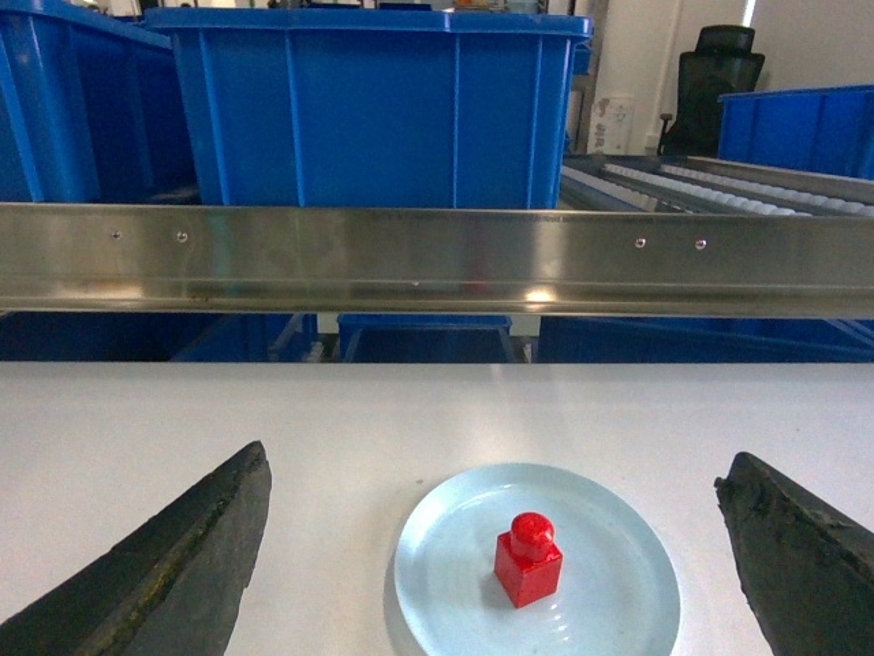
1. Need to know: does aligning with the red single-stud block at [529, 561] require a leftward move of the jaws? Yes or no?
No.
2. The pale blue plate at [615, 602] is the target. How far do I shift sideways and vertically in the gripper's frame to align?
Right by 9.7 cm; down by 24.6 cm.
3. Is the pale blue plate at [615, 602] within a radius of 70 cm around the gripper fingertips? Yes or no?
Yes.
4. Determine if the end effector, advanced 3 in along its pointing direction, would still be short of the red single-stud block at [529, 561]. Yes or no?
Yes.
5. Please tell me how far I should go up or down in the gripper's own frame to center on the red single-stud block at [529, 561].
Down by 21.1 cm.
